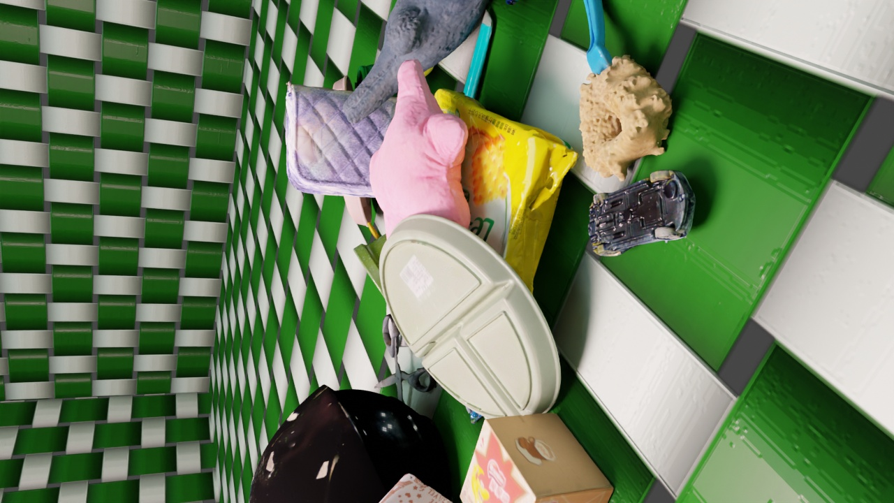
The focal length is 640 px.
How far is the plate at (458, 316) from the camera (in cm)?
61.5
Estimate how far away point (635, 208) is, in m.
0.459
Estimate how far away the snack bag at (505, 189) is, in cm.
65.1
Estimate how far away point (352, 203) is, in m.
0.964
